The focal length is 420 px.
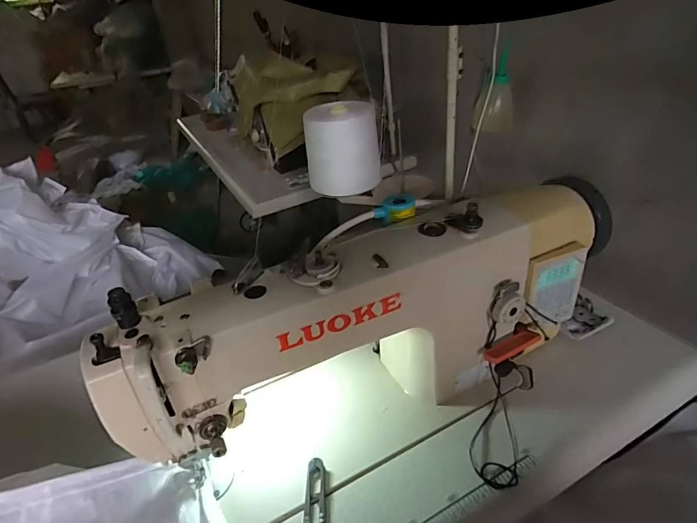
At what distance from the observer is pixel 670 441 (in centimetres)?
64.5

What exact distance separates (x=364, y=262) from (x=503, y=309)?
0.172 m

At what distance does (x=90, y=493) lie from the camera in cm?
42.7

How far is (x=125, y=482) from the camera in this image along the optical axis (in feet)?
1.475

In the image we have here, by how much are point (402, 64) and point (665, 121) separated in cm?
78.2

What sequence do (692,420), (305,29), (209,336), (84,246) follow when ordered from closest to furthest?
(209,336)
(692,420)
(84,246)
(305,29)

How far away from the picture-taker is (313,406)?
540mm

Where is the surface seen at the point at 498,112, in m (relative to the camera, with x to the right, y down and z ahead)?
(0.263, -0.262, 0.740)

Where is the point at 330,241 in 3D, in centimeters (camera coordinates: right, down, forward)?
(-2.3, -2.5, 52.3)

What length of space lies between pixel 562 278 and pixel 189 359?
1.412 feet

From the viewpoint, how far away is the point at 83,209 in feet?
3.931

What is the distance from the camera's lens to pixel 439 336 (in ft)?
1.571

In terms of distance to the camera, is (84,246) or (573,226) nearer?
(573,226)

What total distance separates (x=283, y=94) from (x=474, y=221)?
2.905 feet

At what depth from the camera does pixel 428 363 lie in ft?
1.636

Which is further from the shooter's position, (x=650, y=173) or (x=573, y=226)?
(x=650, y=173)

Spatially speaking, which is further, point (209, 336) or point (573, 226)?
point (573, 226)

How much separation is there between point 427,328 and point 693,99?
2.401ft

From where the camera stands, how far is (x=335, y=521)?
428 mm

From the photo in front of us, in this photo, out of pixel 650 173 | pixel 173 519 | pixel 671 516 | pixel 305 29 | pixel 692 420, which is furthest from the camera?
pixel 305 29

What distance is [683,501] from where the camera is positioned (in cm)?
58.5

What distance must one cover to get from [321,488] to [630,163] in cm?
86.5

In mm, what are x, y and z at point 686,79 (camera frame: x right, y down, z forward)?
(624, -336, 778)
